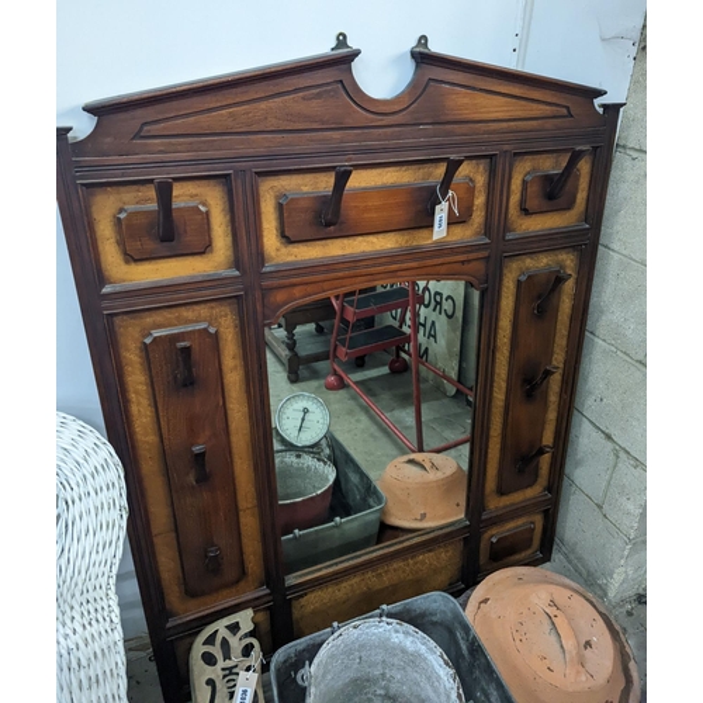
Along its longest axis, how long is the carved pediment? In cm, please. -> 96 centimetres.
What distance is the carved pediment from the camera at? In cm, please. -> 156 centimetres.
